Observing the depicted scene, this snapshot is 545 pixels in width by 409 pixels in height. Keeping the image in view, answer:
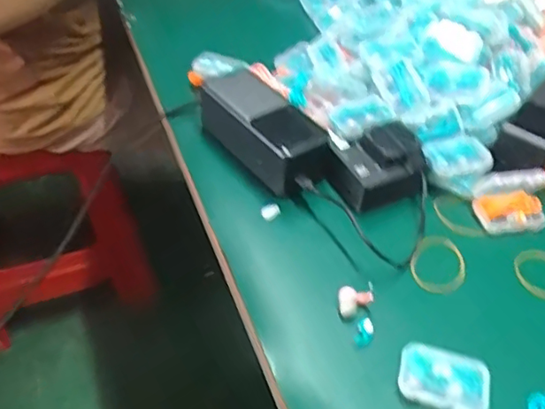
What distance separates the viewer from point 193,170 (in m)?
0.485

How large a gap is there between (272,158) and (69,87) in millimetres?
455

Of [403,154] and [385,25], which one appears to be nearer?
[403,154]

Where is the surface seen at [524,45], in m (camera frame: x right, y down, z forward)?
(0.266, -0.168, 0.603)

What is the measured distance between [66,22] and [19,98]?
12.5 centimetres

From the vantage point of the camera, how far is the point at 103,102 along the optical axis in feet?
2.683

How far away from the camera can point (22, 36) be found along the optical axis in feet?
2.407

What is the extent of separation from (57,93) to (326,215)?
49.9 centimetres

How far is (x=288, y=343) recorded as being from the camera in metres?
0.386

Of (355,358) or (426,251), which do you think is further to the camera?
(426,251)

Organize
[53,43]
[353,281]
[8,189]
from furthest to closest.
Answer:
[8,189], [53,43], [353,281]

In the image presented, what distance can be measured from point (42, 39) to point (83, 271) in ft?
1.685

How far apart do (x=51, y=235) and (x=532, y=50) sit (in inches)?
34.02

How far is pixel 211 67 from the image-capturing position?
0.550 metres

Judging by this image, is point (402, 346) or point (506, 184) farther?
point (506, 184)

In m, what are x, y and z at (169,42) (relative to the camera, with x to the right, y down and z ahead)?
(-0.156, -0.245, 0.864)

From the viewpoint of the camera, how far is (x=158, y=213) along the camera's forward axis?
1099mm

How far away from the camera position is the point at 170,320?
116.2 centimetres

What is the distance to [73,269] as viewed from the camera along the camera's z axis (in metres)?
1.114

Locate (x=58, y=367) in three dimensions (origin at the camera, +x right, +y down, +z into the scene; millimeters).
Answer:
(-443, 338, 1182)

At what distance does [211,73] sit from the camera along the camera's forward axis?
1.721ft

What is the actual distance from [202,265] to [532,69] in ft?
2.502

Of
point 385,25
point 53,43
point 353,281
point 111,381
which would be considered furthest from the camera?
point 111,381
